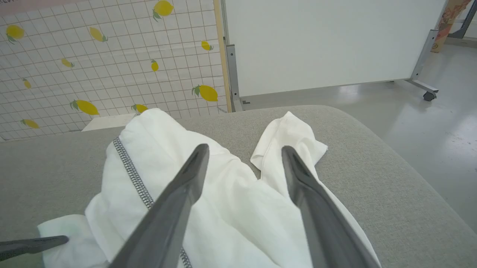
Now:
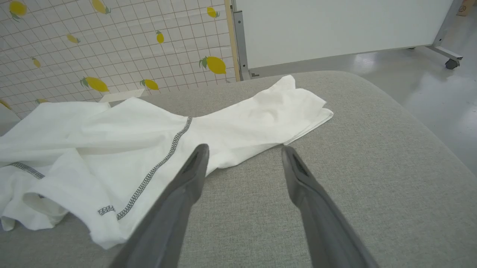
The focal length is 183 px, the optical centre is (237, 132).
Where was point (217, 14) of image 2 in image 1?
[211, 47]
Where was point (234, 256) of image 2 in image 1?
out of view
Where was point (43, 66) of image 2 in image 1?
[33, 87]
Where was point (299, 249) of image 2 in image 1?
out of view
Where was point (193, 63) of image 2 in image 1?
[186, 90]
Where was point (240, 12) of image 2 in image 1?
[233, 45]
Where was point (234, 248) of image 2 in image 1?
out of view
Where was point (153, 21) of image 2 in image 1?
[149, 50]
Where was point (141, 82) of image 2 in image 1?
[132, 106]
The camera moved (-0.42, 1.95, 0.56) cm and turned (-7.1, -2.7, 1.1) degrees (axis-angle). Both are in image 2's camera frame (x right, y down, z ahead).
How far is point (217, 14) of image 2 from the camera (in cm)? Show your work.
Same point in image 1: (211, 47)
Lens distortion: small
Corrected for the turn = (211, 47) rotated by (7.1, 2.7, -1.1) degrees = (216, 19)
Parallax in y = 19 − 14 = 5 px, too small to triangulate
Depth by eye ≈ 70.8 cm
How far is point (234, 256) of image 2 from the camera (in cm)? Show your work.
Same point in image 1: out of view, so can't triangulate
Depth by eye ≈ 16.4 cm
